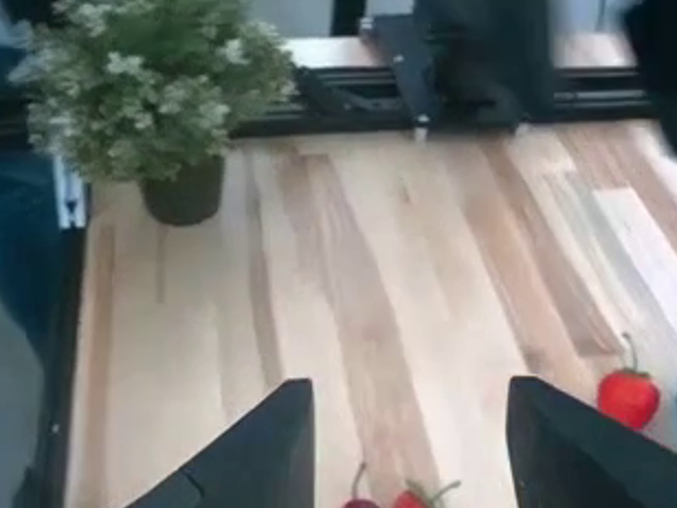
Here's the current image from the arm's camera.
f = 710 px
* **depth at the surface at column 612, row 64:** 80.7 cm
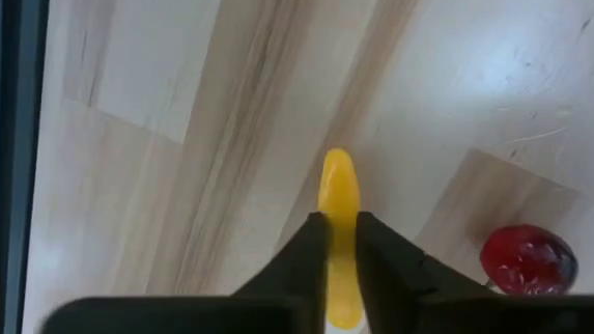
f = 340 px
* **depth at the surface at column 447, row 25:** 9.1 cm
